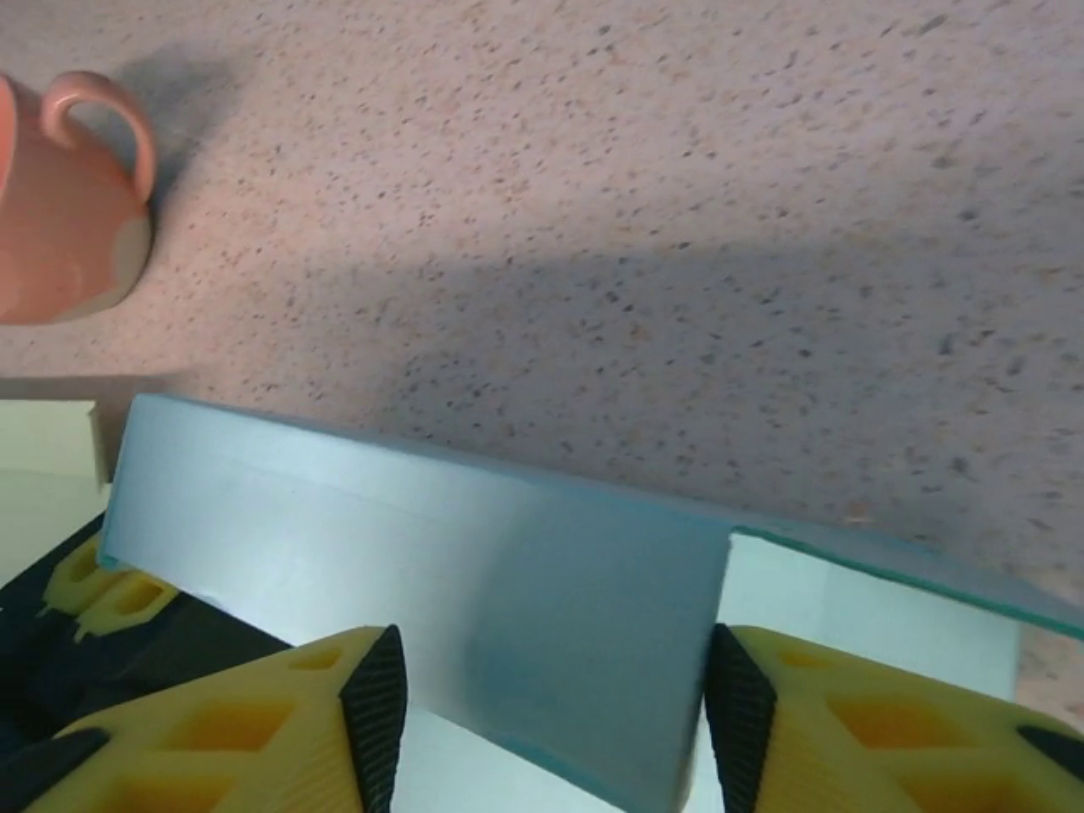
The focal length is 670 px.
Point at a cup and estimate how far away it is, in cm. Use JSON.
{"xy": [73, 207], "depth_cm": 30.1}
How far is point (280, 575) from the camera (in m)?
0.12
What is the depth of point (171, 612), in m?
0.15
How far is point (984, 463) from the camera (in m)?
0.16
